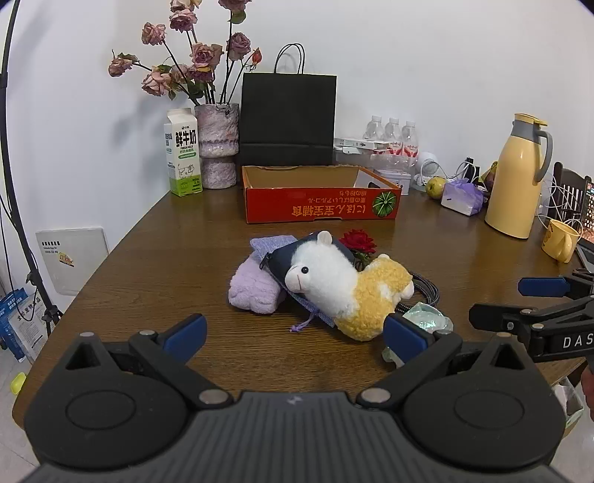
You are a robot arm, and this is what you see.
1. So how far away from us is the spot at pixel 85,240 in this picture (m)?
0.856
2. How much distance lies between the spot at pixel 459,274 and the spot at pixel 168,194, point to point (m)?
0.715
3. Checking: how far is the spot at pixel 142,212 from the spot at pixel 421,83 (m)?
1.043
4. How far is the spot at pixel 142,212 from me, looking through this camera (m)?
0.851
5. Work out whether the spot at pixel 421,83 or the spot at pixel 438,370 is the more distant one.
spot at pixel 421,83
